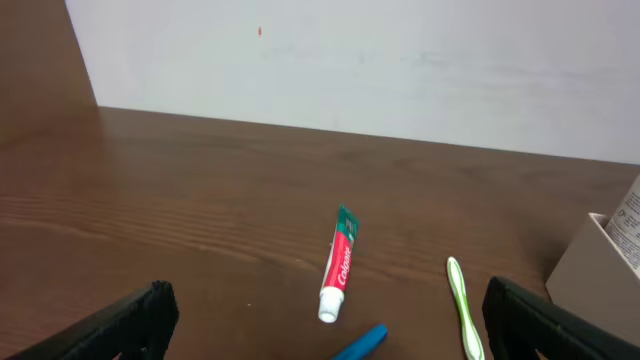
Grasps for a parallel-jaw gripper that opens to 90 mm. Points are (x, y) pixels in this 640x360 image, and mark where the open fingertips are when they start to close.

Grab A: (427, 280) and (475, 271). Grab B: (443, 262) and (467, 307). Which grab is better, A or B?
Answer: A

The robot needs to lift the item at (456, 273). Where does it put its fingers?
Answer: [[427, 276], [479, 279]]

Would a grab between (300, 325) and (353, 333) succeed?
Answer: No

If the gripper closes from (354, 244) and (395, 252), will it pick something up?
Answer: No

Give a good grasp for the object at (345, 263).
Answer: [[320, 256], [360, 263]]

